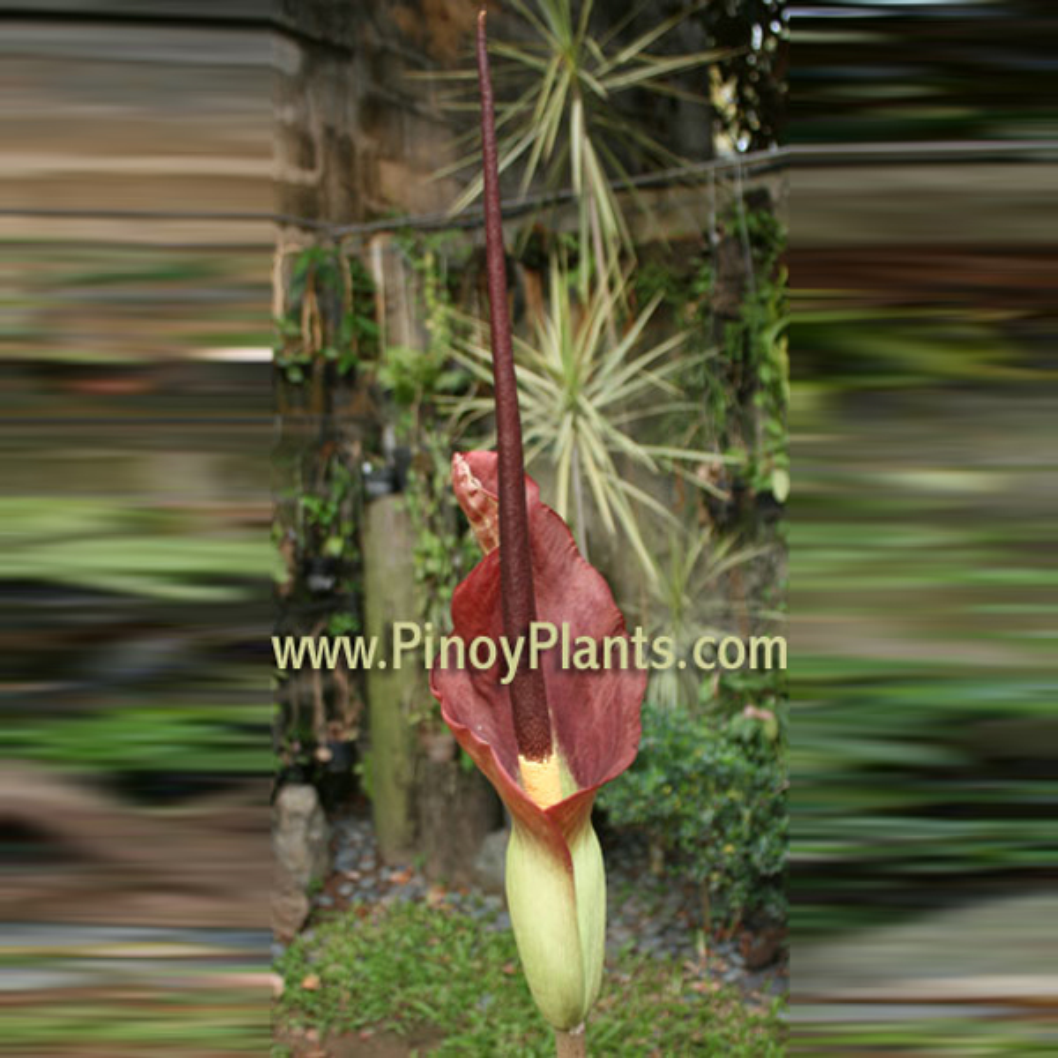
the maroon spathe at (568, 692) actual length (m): 0.344
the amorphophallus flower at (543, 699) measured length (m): 0.818
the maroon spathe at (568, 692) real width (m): 0.165
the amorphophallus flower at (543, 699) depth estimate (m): 1.130
